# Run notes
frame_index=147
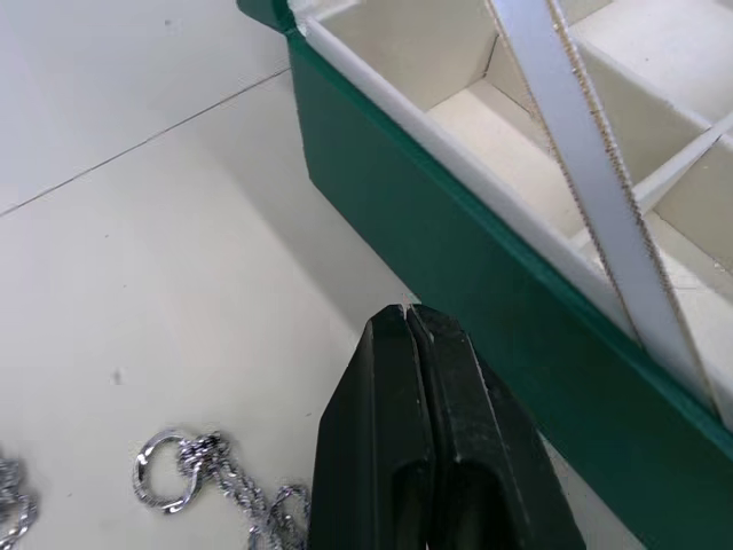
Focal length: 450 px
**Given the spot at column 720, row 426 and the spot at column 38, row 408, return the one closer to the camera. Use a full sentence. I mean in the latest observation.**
When the spot at column 720, row 426 and the spot at column 38, row 408 are compared by distance to the camera, the closer is the spot at column 720, row 426.

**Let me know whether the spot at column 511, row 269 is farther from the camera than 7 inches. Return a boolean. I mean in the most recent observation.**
false

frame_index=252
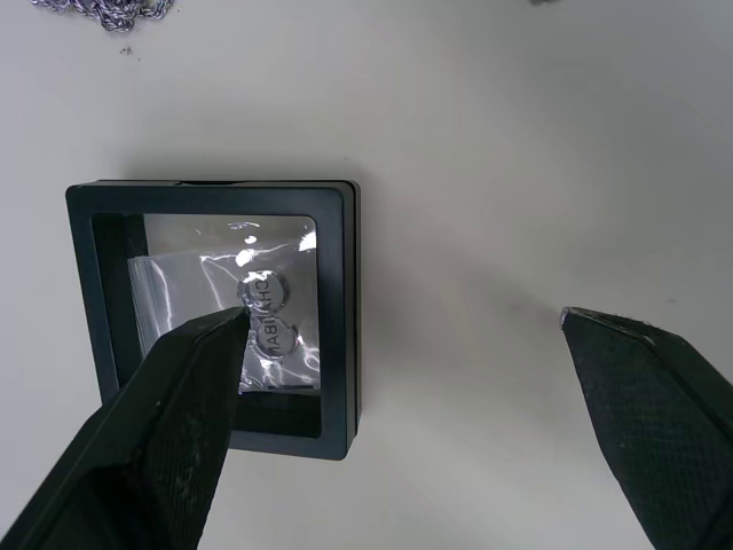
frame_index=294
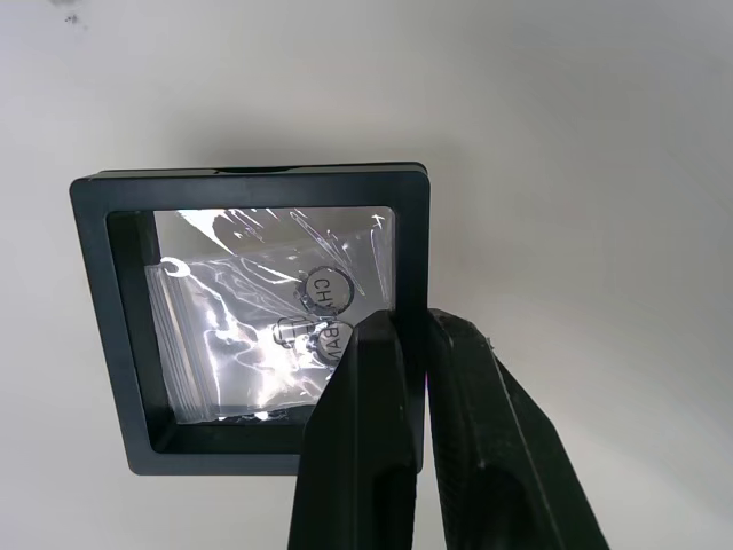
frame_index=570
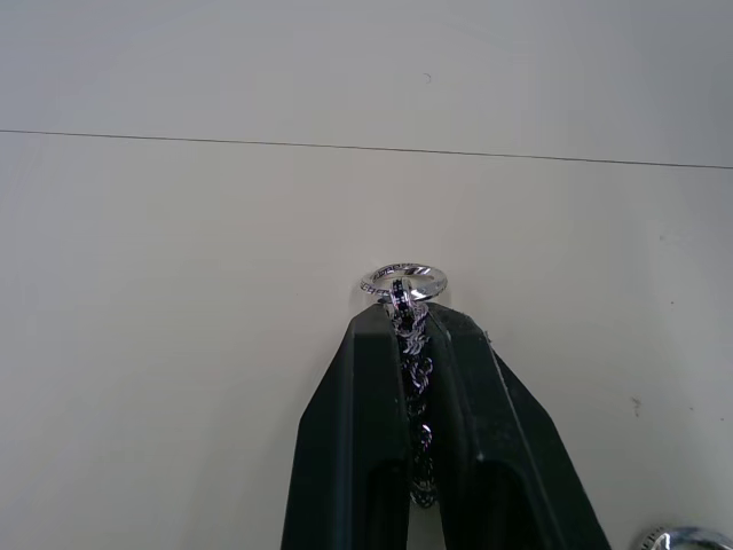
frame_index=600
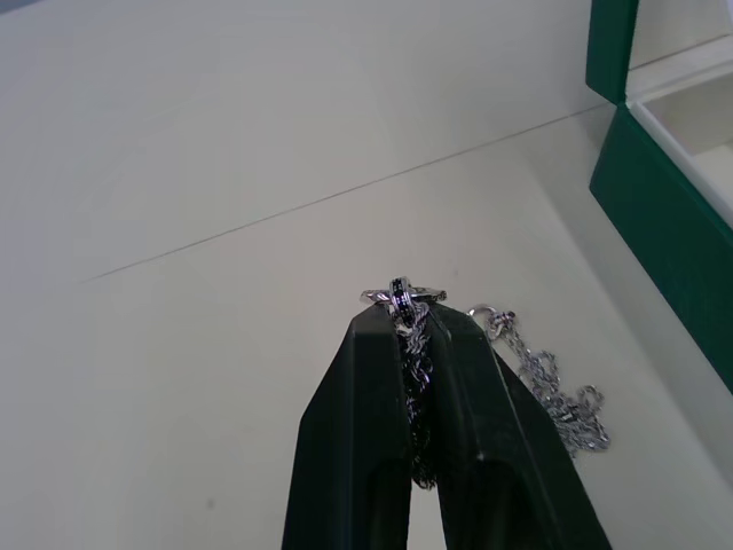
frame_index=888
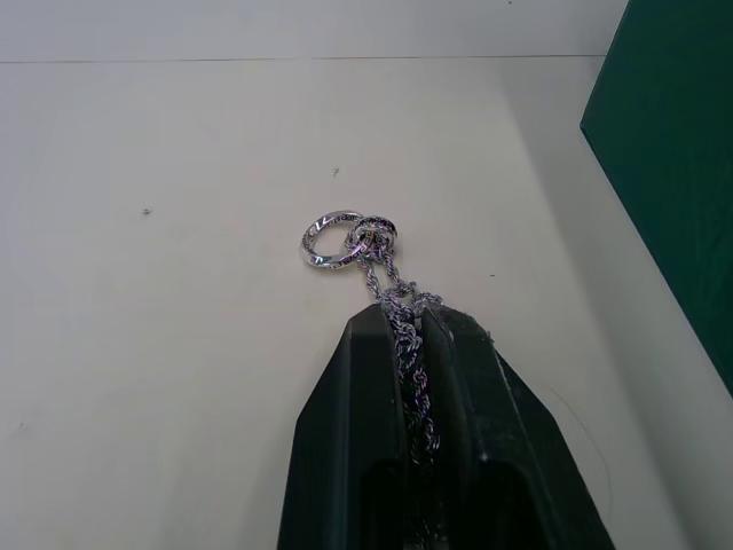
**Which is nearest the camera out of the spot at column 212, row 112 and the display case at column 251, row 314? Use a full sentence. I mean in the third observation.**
Comparing the spot at column 212, row 112 and the display case at column 251, row 314, the smaller distance from the camera belongs to the display case at column 251, row 314.

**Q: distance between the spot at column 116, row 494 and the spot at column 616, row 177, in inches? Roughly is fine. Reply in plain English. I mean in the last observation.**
Straight-line distance, the spot at column 116, row 494 to the spot at column 616, row 177: 6 inches.

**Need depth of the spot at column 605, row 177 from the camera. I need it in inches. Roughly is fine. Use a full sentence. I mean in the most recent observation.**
The picture puts the spot at column 605, row 177 at a depth of 6 inches.

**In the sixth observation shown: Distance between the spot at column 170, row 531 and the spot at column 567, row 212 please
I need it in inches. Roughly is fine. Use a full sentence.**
The estimated distance from the spot at column 567, row 212 to the spot at column 170, row 531 is 5 inches.

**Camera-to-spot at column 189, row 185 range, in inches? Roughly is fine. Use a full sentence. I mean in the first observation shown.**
The camera is separated from the spot at column 189, row 185 by 7 inches.

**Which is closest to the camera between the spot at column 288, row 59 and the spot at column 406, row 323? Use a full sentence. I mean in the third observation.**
Looking at the spot at column 288, row 59 and the spot at column 406, row 323, the camera sits closer to the spot at column 406, row 323.

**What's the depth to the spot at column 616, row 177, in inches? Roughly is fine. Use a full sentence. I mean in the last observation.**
Relative to the camera, the spot at column 616, row 177 sits at a depth of 5 inches.

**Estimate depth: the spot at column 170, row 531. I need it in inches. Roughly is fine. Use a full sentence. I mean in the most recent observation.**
The z-distance from the camera to the spot at column 170, row 531 is 3 inches.

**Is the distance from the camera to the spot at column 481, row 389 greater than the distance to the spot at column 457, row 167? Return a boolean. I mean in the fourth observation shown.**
false

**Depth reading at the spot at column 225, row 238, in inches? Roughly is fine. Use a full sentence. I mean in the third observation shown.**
Relative to the camera, the spot at column 225, row 238 sits at a depth of 4 inches.

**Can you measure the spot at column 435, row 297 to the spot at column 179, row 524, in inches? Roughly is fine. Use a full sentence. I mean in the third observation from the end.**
The vector from the spot at column 435, row 297 to the spot at column 179, row 524 has a length of 3 inches.

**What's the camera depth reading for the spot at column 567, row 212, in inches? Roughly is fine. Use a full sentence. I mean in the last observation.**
The spot at column 567, row 212 has a depth from the camera of 5 inches.

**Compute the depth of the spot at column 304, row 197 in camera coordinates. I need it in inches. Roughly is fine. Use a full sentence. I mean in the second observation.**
The camera is separated from the spot at column 304, row 197 by 4 inches.

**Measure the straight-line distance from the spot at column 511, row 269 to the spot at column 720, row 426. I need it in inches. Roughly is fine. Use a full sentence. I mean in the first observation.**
Going straight from the spot at column 511, row 269 to the spot at column 720, row 426 covers 2 inches.

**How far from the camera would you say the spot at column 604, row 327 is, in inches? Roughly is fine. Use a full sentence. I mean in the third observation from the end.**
The range from the camera to the spot at column 604, row 327 is 4 inches.

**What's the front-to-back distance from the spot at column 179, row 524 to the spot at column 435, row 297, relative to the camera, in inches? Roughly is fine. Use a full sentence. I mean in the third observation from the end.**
The depth of the spot at column 435, row 297 exceeds that of the spot at column 179, row 524 by 1 inch.

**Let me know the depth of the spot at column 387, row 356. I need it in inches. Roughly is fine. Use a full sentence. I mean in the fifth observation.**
The picture puts the spot at column 387, row 356 at a depth of 3 inches.

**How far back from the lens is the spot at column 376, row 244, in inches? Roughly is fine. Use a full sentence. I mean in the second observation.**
The estimated depth of the spot at column 376, row 244 from the camera is 5 inches.

